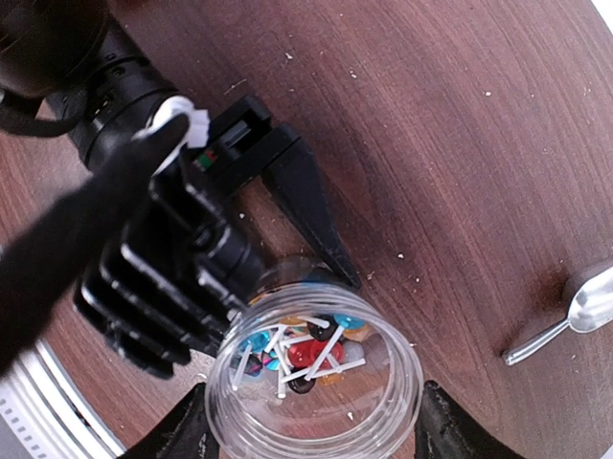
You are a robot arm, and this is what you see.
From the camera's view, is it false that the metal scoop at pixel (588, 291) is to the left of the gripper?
Yes

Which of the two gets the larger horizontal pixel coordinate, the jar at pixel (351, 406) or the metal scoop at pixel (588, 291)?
The metal scoop

